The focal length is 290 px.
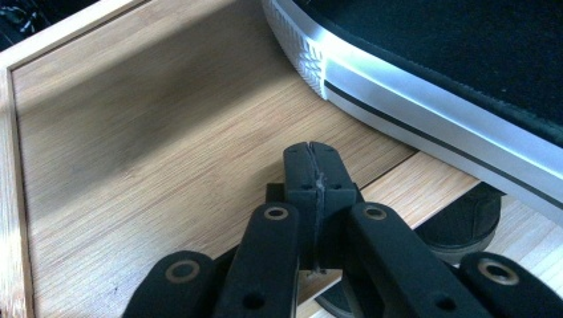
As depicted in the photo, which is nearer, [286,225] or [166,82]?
[286,225]

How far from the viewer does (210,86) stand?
16.1 cm

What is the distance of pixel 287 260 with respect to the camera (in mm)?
59

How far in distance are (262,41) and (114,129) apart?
98mm

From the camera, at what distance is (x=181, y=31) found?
18.5 centimetres

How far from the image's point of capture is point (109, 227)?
13.2 centimetres

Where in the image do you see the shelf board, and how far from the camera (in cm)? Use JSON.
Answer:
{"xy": [153, 153], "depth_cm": 14.7}

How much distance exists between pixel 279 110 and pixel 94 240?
106 millimetres

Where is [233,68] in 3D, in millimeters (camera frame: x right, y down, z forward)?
(-27, -52, 165)

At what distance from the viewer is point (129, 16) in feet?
0.67

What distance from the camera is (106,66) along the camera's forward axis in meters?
0.18

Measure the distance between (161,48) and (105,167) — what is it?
0.08m

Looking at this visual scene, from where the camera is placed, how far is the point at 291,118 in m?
0.14

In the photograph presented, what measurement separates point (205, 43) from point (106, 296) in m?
0.14

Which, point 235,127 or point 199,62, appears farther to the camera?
point 199,62

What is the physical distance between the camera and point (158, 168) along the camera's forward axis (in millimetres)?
142

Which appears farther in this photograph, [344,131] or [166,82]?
[166,82]

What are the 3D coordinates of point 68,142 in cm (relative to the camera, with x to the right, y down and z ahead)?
(-12.0, -0.9, 16.1)
